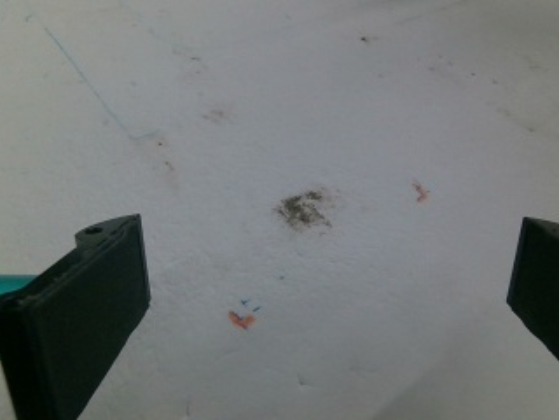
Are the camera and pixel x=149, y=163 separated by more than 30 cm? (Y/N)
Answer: N
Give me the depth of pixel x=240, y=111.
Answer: roughly 19.9 cm
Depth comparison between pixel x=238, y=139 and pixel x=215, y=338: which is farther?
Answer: pixel x=238, y=139
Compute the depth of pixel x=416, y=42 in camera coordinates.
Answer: roughly 25.9 cm
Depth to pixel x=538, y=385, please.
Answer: roughly 12.1 cm
